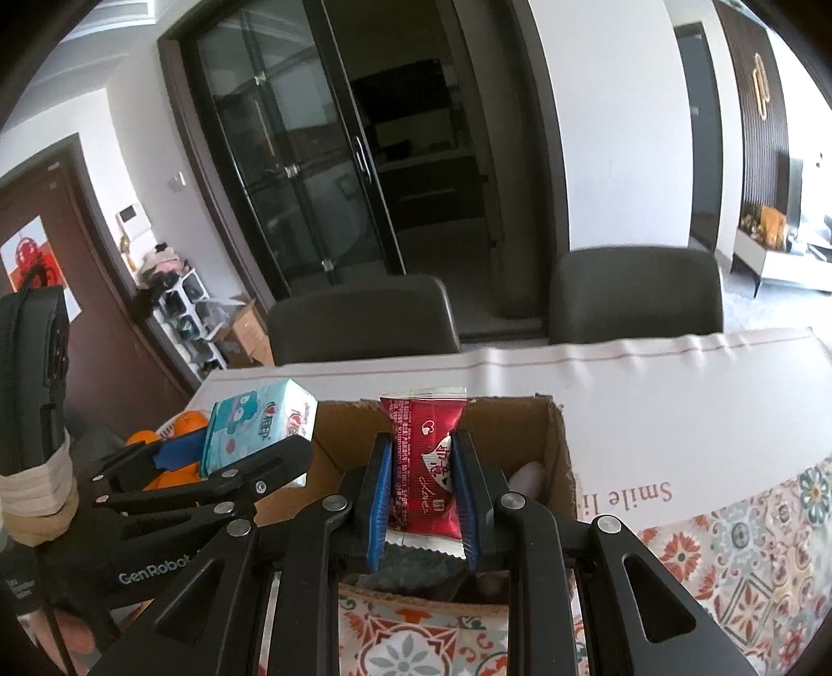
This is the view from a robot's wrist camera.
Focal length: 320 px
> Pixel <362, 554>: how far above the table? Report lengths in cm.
Its height is 26.1 centimetres.
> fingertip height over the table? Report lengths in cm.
The tips are 22.6 centimetres up.
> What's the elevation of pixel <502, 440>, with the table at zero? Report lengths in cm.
Its height is 10.6 centimetres.
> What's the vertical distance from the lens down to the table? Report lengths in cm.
The camera is at 33.5 centimetres.
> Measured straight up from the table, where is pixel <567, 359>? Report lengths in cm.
Its height is 0.0 centimetres.
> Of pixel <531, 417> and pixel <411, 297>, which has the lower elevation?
It's pixel <411, 297>.
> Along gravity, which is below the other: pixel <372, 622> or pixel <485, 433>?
Pixel <372, 622> is lower.
